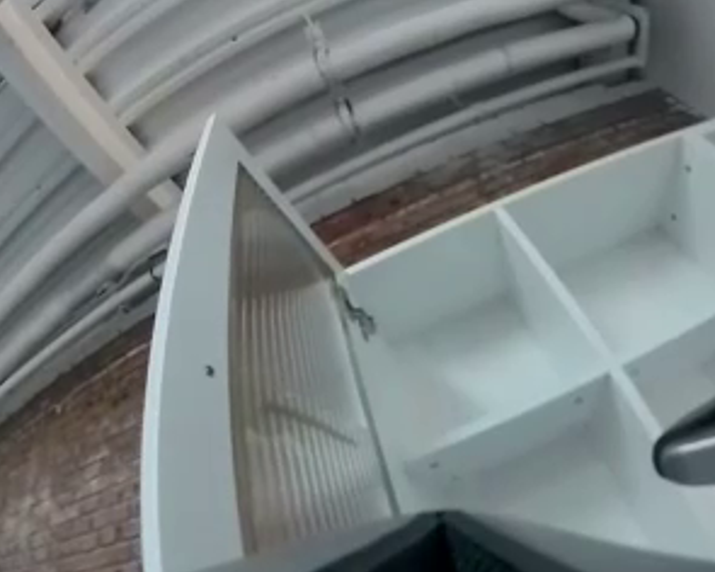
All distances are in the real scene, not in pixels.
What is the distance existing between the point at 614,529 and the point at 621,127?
1.280 m

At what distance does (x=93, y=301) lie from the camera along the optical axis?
54.92 inches

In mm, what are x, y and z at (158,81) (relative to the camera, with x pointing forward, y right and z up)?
(1256, -755, 771)

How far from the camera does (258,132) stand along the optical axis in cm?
115.2

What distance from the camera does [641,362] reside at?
0.363 m

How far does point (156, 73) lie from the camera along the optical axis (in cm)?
123.7

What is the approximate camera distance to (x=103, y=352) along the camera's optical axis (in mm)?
1471

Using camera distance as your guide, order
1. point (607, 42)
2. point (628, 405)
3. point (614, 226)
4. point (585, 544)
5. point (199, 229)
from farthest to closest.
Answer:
1. point (607, 42)
2. point (614, 226)
3. point (628, 405)
4. point (199, 229)
5. point (585, 544)

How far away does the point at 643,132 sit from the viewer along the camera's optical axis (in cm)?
99.5

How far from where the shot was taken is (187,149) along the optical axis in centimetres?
107.2

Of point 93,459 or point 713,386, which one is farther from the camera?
point 93,459

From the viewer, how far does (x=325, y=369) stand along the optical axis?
35.2 cm

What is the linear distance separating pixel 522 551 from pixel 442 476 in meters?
0.431

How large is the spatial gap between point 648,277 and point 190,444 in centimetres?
83.3

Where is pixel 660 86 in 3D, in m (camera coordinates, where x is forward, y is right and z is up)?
(1.104, 1.181, 0.869)

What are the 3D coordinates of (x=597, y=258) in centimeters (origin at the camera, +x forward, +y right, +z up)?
(70.0, 52.3, 7.4)

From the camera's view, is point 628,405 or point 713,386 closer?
point 628,405

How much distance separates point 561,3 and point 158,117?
145.5 centimetres

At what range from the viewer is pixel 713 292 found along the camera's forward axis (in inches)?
21.09

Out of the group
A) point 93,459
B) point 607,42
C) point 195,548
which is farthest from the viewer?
point 93,459

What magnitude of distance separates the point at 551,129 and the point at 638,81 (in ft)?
1.763

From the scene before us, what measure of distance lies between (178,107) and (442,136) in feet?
3.306

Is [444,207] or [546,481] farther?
[444,207]
